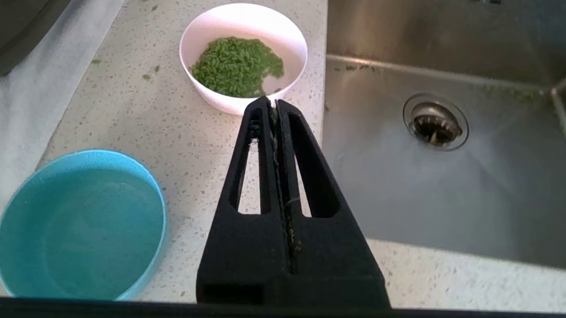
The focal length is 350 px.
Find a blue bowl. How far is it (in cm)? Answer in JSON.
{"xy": [81, 231], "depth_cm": 26.6}
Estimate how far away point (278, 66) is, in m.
0.339
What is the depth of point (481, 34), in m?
0.472
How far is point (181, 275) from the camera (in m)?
0.250
